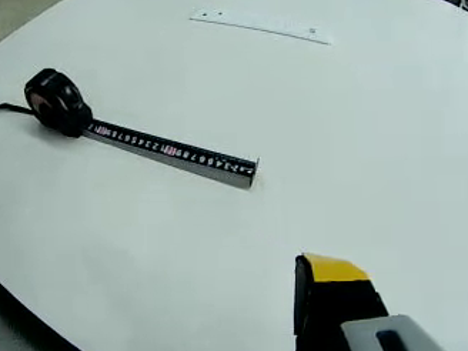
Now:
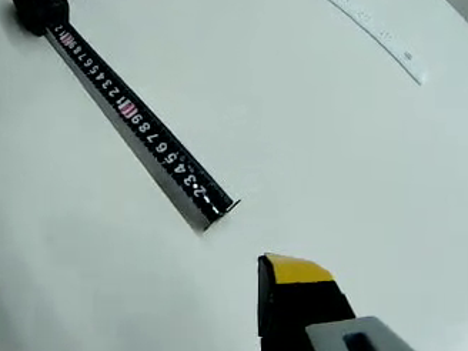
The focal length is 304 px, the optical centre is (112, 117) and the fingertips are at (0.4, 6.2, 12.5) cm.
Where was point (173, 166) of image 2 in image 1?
[214, 164]
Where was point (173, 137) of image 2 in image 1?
[204, 150]
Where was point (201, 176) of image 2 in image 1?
[231, 160]
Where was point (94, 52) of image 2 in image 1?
[127, 129]
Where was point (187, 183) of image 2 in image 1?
[227, 168]
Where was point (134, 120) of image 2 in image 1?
[178, 154]
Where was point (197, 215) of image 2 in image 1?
[241, 180]
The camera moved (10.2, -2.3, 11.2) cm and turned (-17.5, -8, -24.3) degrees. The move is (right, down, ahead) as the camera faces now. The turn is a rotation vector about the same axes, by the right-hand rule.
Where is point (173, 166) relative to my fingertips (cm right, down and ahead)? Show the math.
Match in image 1: (214, 164)
Lens distortion: small
With the camera's turn undone = (214, 164) rotated by (17.5, 8, 24.3) degrees = (250, 122)
Parallax in x = 250 - 173 = 77 px
Pixels from centre = 250 - 112 = 138 px
Depth = (focal length * move right - pixels from centre * move ahead) / parallax = (304 * 10.2 - 138 * 11.2) / 77 = (3100.8 - 1545.6) / 77 = 1555.2 / 77 = 20.2 cm
Right of the camera = (x - centre x) * depth / focal length = (173 - 112) * 20.2 / 304 = 4.1 cm
Down from the camera = (y - centre y) * depth / focal length = (166 - 117) * 20.2 / 304 = 3.3 cm
Offset = (right, down, depth) - fingertips = (4.1, 3.3, 20.2) - (0.4, 6.2, 12.5) = (3.7, -2.9, 7.7) cm
Between the fingers? no
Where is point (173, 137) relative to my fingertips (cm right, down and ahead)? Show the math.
Match in image 1: (204, 150)
Lens distortion: small
With the camera's turn undone = (204, 150) rotated by (17.5, 8, 24.3) degrees = (248, 105)
Parallax in x = 248 - 173 = 75 px
Pixels from centre = 248 - 112 = 136 px
Depth = (focal length * move right - pixels from centre * move ahead) / parallax = (304 * 10.2 - 136 * 11.2) / 75 = (3100.8 - 1523.2) / 75 = 1577.6 / 75 = 21.0 cm
Right of the camera = (x - centre x) * depth / focal length = (173 - 112) * 21.0 / 304 = 4.2 cm
Down from the camera = (y - centre y) * depth / focal length = (137 - 117) * 21.0 / 304 = 1.4 cm
Offset = (right, down, depth) - fingertips = (4.2, 1.4, 21.0) - (0.4, 6.2, 12.5) = (3.8, -4.8, 8.5) cm
Between the fingers? no
